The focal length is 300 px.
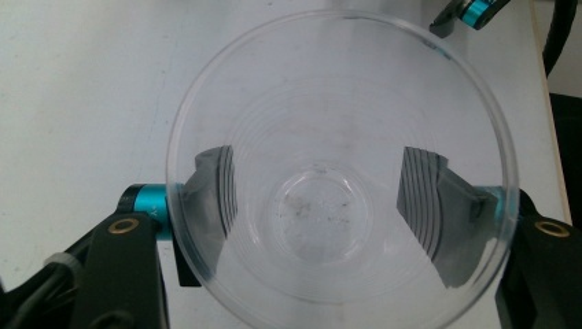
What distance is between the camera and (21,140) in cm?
24.5

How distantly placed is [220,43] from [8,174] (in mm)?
201

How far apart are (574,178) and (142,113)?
0.435m

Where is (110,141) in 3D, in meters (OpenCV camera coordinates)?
(-0.146, -0.018, 0.239)

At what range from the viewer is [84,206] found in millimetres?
222

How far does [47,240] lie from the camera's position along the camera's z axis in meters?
0.215

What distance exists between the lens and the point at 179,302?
195 millimetres

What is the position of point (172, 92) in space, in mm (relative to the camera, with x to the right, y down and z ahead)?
(-100, -61, 250)

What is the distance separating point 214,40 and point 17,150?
187mm

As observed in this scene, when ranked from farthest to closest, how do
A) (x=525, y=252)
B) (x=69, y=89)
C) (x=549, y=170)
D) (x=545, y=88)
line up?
(x=69, y=89) > (x=545, y=88) > (x=549, y=170) > (x=525, y=252)

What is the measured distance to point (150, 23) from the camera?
27.7cm

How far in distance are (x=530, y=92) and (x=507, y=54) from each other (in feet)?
0.125

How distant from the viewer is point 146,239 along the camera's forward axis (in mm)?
66

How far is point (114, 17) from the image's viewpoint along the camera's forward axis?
0.283 meters

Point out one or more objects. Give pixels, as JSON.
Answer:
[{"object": "clear plastic cup", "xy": [339, 161]}]

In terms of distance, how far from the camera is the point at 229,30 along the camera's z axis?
0.268m

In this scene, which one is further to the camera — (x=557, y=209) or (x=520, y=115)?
(x=520, y=115)

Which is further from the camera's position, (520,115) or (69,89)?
(69,89)
